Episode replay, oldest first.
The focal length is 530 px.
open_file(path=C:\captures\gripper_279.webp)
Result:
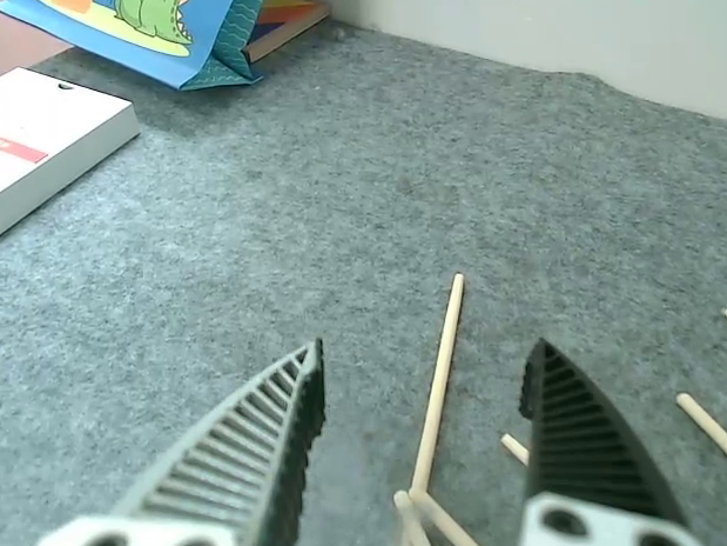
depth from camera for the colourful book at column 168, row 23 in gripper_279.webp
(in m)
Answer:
Close to 0.359 m.
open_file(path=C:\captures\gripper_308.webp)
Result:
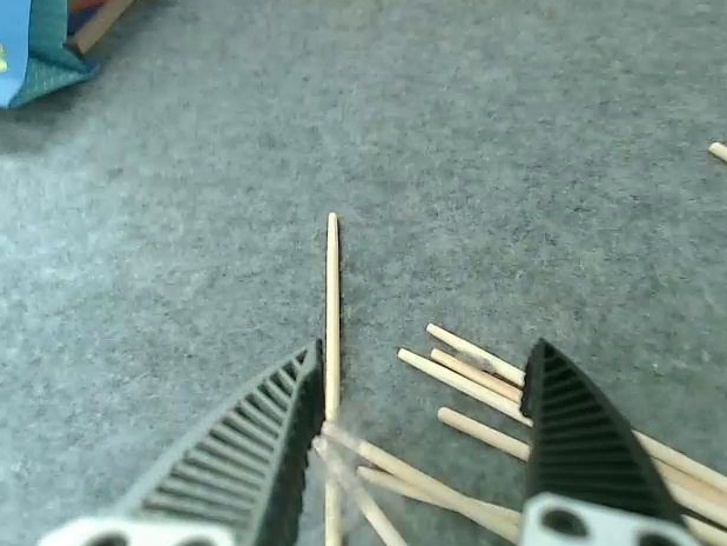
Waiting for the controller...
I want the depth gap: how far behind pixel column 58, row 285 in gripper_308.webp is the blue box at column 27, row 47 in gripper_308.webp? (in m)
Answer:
0.054 m farther.
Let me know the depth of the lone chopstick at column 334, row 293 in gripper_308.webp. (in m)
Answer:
Looks like 0.242 m.
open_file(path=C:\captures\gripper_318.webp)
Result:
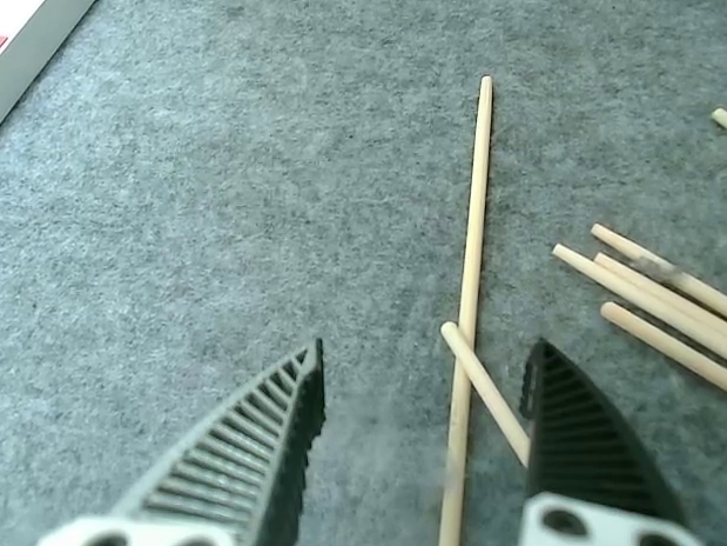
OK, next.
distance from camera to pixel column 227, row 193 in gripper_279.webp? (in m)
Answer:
0.306 m from the camera.
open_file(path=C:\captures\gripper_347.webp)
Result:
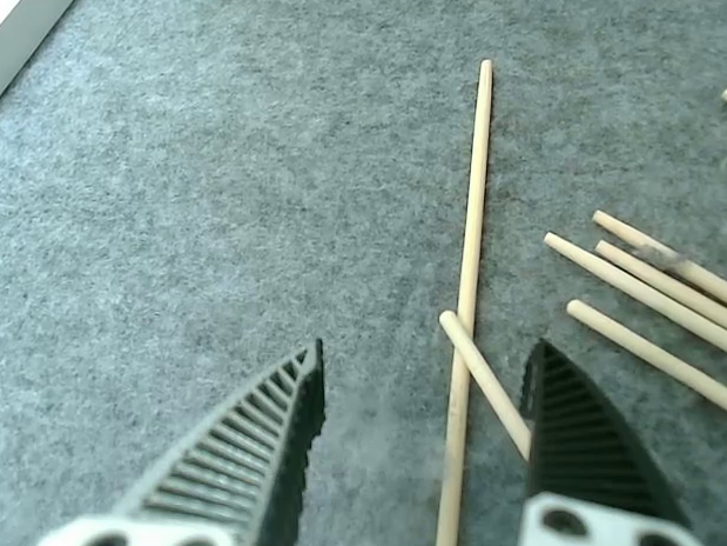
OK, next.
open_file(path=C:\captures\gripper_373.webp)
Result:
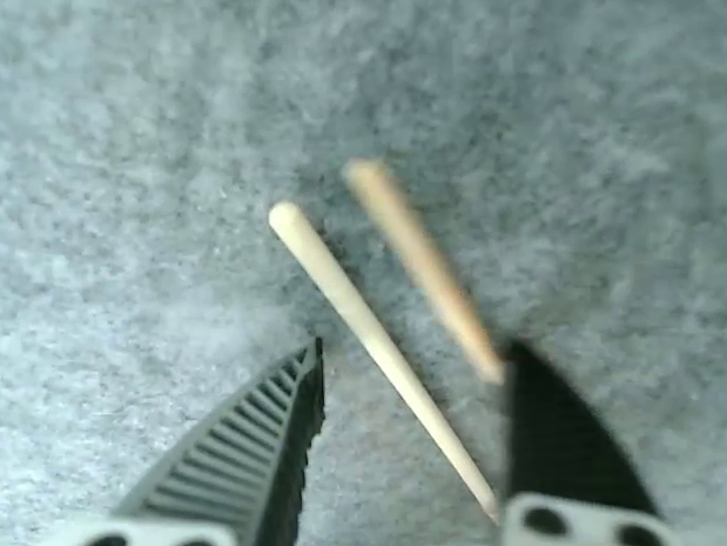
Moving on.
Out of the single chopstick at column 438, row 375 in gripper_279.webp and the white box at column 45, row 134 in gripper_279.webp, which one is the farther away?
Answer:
The white box is further.
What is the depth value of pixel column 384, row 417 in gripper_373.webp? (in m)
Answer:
Around 0.152 m.
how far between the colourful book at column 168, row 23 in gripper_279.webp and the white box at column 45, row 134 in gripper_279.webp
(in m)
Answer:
About 0.117 m, straight-line.
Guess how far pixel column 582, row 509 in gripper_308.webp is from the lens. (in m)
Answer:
0.076 m or so.
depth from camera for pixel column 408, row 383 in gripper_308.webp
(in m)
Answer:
0.218 m.
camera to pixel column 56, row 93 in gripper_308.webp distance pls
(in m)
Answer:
That's 0.366 m.
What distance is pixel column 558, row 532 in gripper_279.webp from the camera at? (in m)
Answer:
Around 0.072 m.
